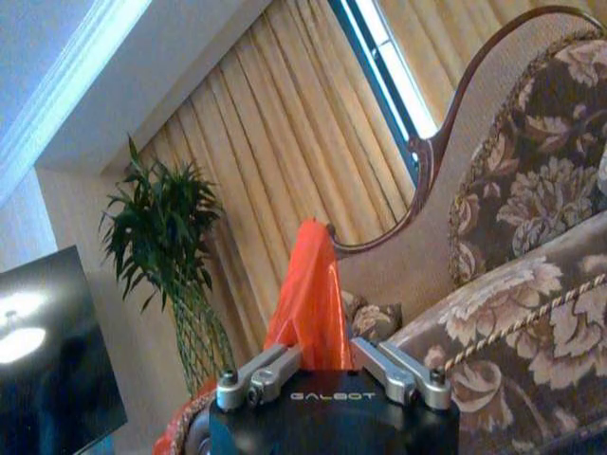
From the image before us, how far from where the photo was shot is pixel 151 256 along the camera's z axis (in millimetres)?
1974

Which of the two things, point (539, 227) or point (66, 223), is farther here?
point (66, 223)

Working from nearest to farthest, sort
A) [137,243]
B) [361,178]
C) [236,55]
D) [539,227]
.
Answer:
[539,227], [137,243], [361,178], [236,55]

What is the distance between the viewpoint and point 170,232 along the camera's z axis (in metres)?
2.018

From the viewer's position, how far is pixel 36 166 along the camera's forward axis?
2392 millimetres

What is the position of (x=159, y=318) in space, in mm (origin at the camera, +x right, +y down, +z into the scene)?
(-1260, 547, 2607)

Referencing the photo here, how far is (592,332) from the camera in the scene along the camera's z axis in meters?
0.556

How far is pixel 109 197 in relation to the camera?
9.014 feet

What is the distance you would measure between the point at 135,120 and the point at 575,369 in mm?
3024

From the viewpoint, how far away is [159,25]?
216.8 centimetres

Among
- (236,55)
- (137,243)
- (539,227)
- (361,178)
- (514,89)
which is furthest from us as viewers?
(236,55)

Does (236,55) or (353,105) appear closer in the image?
(353,105)

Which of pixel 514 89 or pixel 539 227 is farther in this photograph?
pixel 514 89

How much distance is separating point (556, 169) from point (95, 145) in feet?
10.148

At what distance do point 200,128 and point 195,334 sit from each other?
4.861 ft

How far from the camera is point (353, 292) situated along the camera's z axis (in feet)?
5.318

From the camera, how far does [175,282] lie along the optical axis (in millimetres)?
2046

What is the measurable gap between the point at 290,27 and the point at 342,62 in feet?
1.729

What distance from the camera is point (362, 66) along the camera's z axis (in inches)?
91.61

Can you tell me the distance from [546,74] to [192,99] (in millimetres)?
2668

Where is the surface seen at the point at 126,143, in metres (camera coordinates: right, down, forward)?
(-1.638, -0.603, 2.762)

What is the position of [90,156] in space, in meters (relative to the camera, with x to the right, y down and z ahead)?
(-1.870, -0.488, 2.624)

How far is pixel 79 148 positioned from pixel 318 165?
6.454 feet
